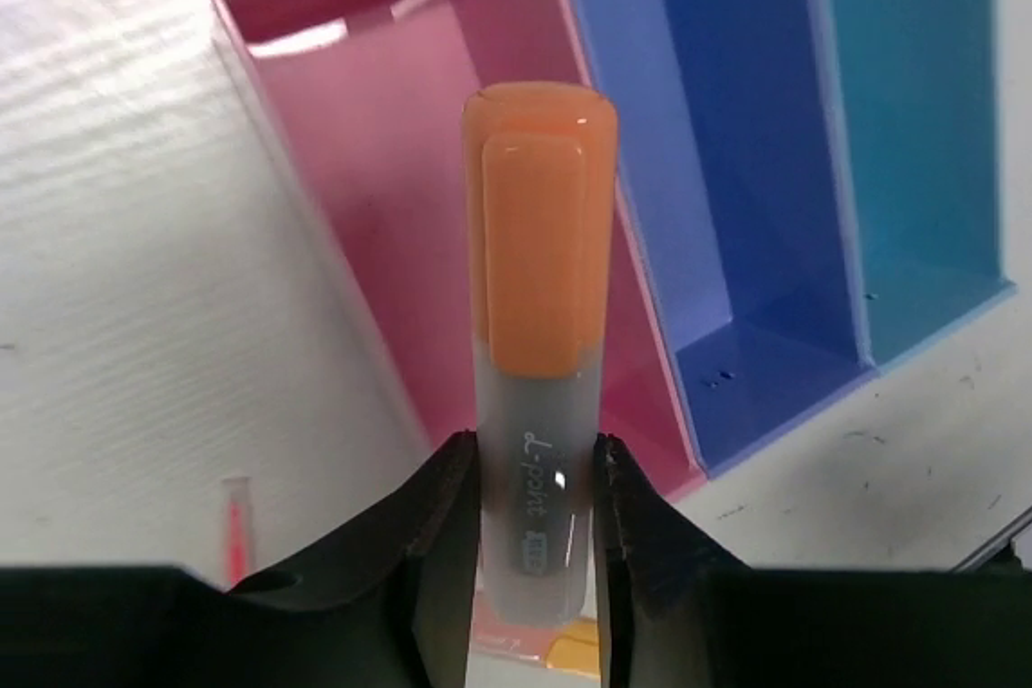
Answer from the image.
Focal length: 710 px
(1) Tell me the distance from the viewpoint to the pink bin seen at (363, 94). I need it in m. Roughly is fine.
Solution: 0.21 metres
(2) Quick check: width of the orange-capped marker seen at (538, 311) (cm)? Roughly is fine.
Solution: 2 centimetres
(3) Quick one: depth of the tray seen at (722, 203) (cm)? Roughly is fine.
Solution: 27 centimetres
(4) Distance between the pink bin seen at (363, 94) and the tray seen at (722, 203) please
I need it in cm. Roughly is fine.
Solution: 14 centimetres
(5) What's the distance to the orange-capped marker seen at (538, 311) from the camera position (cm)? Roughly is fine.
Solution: 11 centimetres
